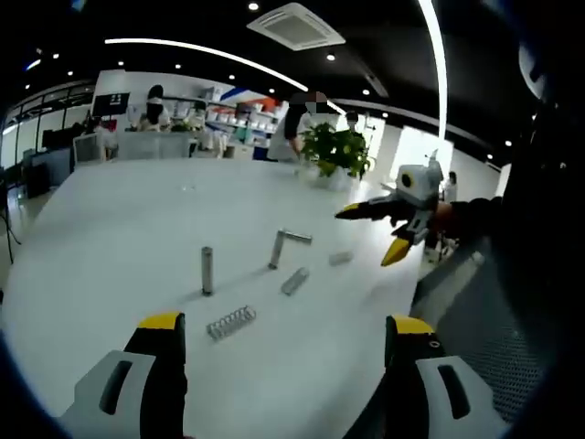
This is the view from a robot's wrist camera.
1. What's the distance to the spot at [295, 245] from the camera position?
Relative to the camera, the spot at [295, 245] sits at a depth of 13.8in.
2. What's the distance from my viewpoint to the spot at [153, 172]?
The spot at [153, 172] is at a depth of 22.9in.
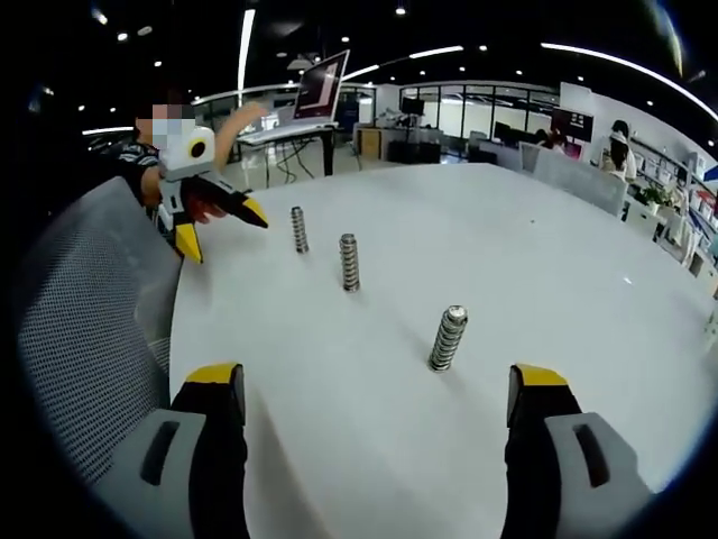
3. What's the distance to the spot at [367, 82] from the camera position?
Relative to the camera, the spot at [367, 82] sits at a depth of 179.0in.
4. What's the distance from my viewpoint to the spot at [562, 238]?
The spot at [562, 238] is at a depth of 13.5in.
